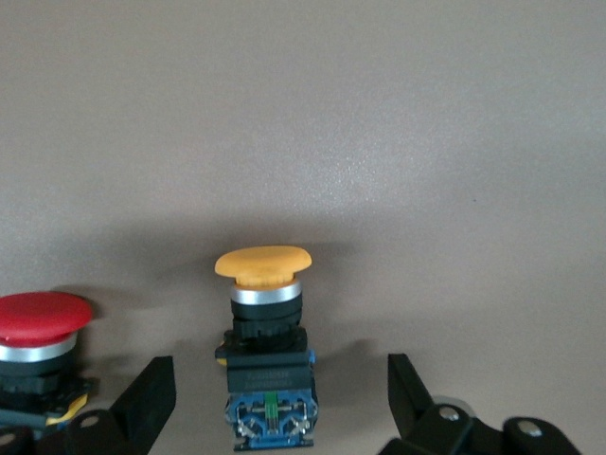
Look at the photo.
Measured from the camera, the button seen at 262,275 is 0.152 m away.
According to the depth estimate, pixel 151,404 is 0.128 m from the camera.
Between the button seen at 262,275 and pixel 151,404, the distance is 0.061 m.
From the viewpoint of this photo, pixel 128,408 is 0.114 m away.
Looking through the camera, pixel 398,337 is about 0.173 m away.
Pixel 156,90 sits 0.162 m from the camera.
